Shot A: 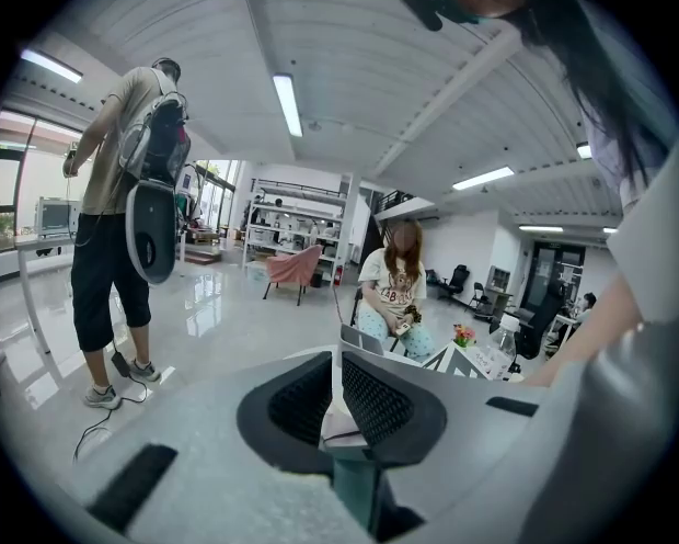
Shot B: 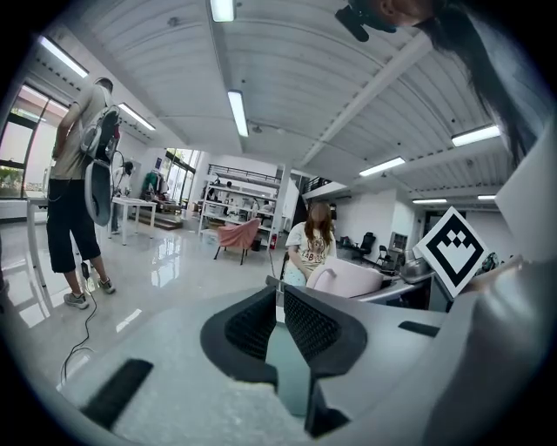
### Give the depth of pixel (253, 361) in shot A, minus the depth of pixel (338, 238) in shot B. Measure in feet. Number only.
-16.0

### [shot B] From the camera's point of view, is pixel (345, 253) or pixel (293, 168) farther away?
pixel (345, 253)

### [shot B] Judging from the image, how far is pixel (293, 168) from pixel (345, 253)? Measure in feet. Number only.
11.9

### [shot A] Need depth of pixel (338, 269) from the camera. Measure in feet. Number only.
11.5

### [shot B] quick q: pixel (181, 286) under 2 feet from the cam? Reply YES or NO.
NO

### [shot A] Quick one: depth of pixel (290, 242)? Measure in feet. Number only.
11.4

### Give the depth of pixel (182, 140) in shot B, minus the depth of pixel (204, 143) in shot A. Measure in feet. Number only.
1.9

